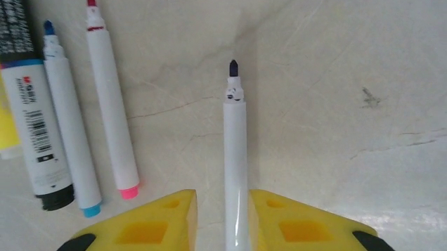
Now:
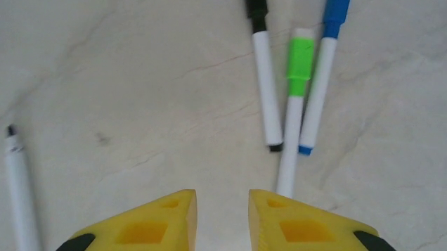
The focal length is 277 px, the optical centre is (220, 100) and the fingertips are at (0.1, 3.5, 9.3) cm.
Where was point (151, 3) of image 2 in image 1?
out of view
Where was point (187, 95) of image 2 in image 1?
out of view
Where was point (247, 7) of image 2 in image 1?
out of view
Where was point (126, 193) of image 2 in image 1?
[388, 181]
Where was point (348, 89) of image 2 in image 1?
out of view
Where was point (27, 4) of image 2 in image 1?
out of view
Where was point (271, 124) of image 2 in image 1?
out of view
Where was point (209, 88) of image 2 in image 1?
out of view
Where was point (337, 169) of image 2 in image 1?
out of view
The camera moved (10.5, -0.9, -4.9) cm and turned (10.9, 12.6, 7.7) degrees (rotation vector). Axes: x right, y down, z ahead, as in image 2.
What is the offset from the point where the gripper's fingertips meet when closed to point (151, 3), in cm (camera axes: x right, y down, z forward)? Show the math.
Match in image 1: out of view, so can't triangulate
Depth ≈ 16.7 cm
Right of the camera = (x − centre x) × depth ÷ focal length = (151 − 220) × 16.7 ÷ 277 = -4.2 cm
Down from the camera = (y − centre y) × depth ÷ focal length = (3 − 100) × 16.7 ÷ 277 = -5.8 cm
From the fingertips = (right, down, depth) − fingertips = (-4.2, -5.8, 16.7) − (0.1, 3.5, 9.3) = (-4.3, -9.3, 7.4) cm
Would the fingertips close on that exact spot? no
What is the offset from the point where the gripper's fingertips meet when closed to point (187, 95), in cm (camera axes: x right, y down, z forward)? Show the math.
Match in image 1: out of view, so can't triangulate
Depth ≈ 16.8 cm
Right of the camera = (x − centre x) × depth ÷ focal length = (187 − 220) × 16.8 ÷ 277 = -2.0 cm
Down from the camera = (y − centre y) × depth ÷ focal length = (95 − 100) × 16.8 ÷ 277 = -0.3 cm
From the fingertips = (right, down, depth) − fingertips = (-2.0, -0.3, 16.8) − (0.1, 3.5, 9.3) = (-2.1, -3.8, 7.5) cm
Would the fingertips close on that exact spot? no
